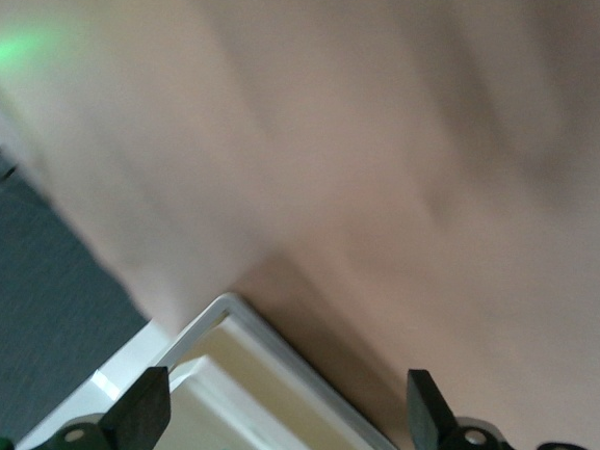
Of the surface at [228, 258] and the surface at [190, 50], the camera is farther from the surface at [228, 258].
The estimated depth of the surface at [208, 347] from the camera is 373 mm.
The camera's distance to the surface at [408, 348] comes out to 262 mm.
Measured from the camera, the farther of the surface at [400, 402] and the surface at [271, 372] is the surface at [271, 372].
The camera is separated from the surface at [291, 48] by 169 mm.
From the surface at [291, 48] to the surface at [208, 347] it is 289 mm.
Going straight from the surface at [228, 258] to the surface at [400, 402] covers 189 mm.
